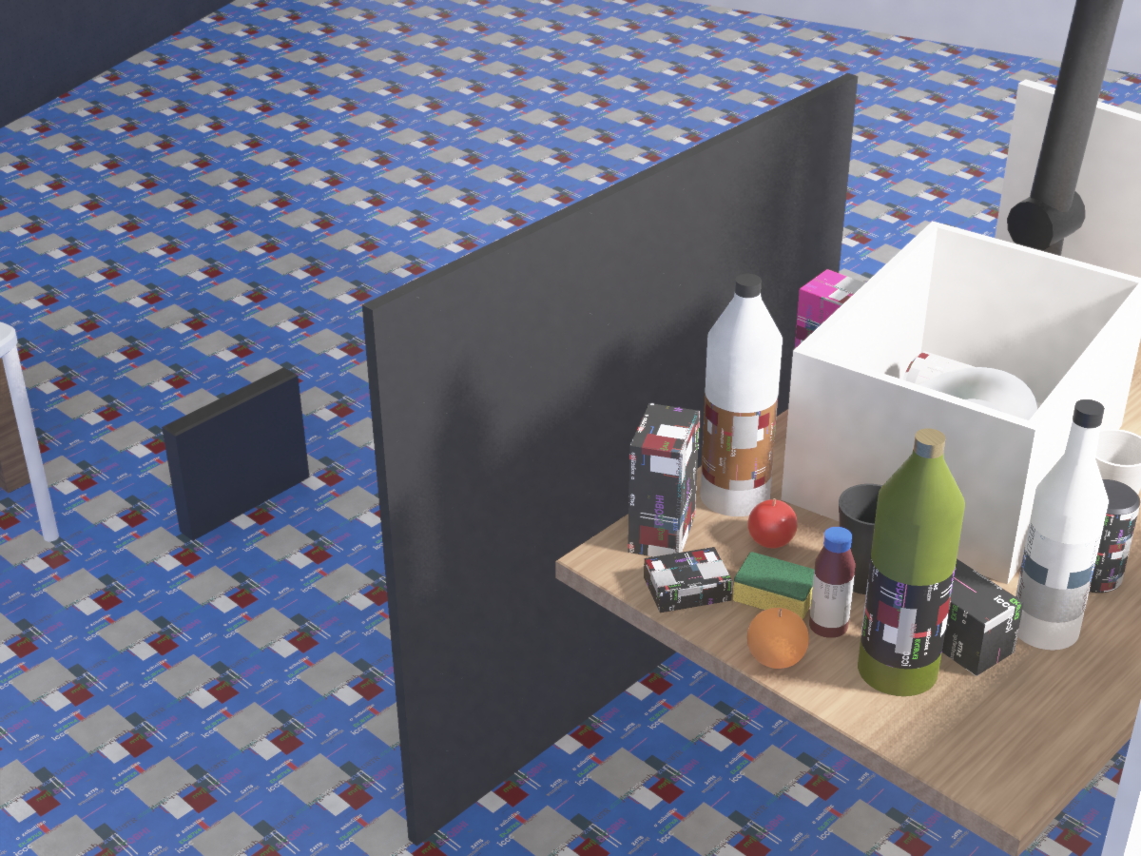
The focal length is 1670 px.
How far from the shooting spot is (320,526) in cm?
325.4

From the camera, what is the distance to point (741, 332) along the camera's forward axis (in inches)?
76.68

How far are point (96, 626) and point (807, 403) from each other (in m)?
1.566

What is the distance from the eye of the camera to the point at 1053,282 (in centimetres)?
218.5

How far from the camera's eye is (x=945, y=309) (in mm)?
2298

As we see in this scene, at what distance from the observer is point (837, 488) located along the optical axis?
204.7cm

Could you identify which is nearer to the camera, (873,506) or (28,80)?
(873,506)

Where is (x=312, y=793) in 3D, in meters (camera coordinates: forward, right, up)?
(2.676, -0.412, -0.584)

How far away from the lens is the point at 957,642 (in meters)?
1.844

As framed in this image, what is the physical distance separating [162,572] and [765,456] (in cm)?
150.6

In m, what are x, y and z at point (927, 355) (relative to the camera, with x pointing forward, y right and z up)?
(2.219, 0.473, 0.096)

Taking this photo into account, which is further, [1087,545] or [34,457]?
[34,457]

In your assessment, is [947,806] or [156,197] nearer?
[947,806]

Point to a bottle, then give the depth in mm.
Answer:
[740,403], 1986 mm

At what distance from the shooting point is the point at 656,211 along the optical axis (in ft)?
7.860

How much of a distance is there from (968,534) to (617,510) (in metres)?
0.770

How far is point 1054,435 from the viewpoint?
1.932 meters

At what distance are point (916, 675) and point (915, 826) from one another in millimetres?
904
